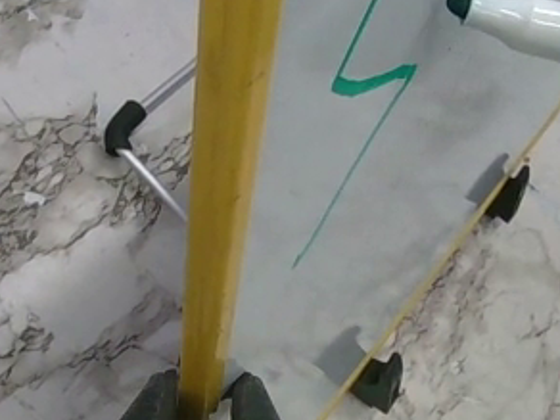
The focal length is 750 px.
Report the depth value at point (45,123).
Looks like 316 mm.
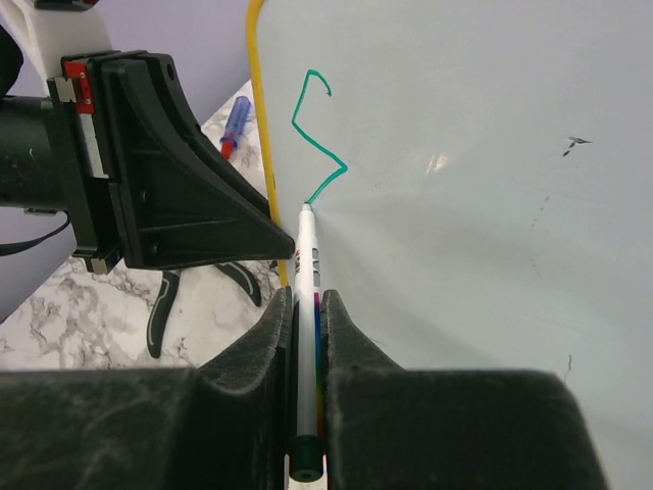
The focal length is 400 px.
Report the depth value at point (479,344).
Looks like 170 mm.
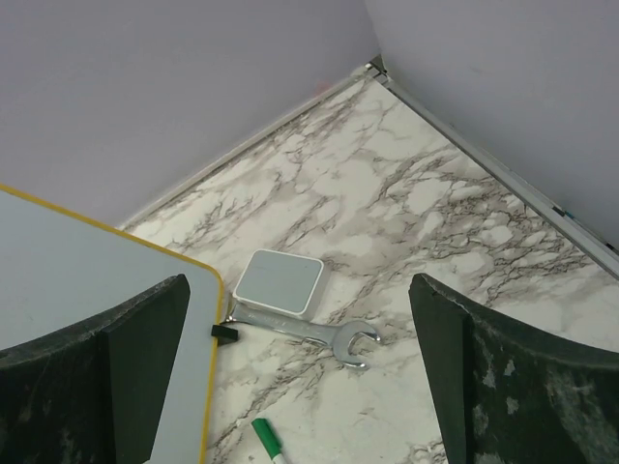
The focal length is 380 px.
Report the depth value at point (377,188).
Looks like 486 mm.
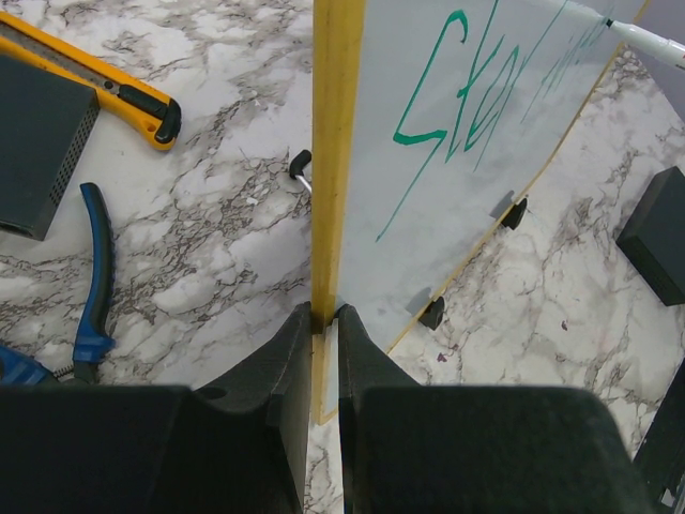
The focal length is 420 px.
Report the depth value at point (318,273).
Looks like 115 mm.
